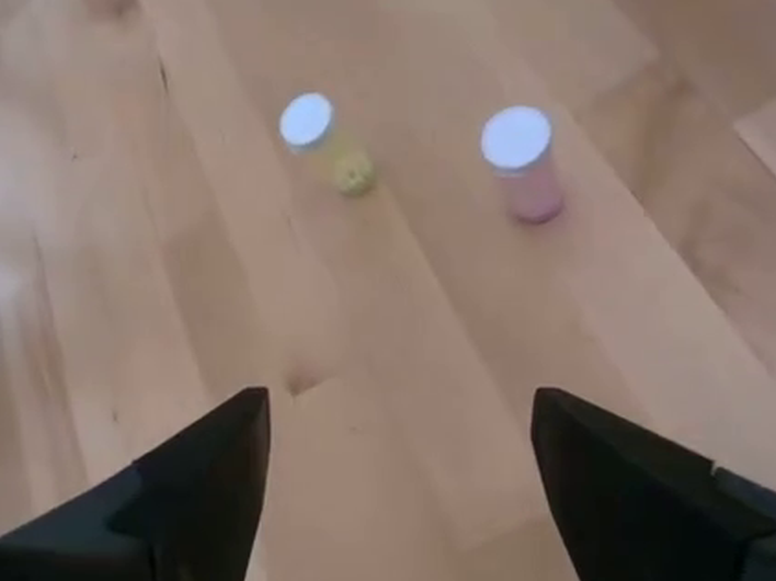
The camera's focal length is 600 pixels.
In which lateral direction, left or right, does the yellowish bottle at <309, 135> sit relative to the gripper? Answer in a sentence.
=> Relative to my fingers, the yellowish bottle at <309, 135> is on my left.
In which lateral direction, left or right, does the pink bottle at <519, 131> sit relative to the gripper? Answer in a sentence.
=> Relative to my fingers, the pink bottle at <519, 131> is on my right.
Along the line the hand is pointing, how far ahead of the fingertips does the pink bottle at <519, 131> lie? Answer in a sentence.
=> To be level with the pink bottle at <519, 131>, the gripper must still advance 0.141 m.
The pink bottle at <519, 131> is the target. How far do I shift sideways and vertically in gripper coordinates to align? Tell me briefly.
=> It's 0.056 m to the right and 0.040 m up.
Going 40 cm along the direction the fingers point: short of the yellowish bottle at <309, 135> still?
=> nope
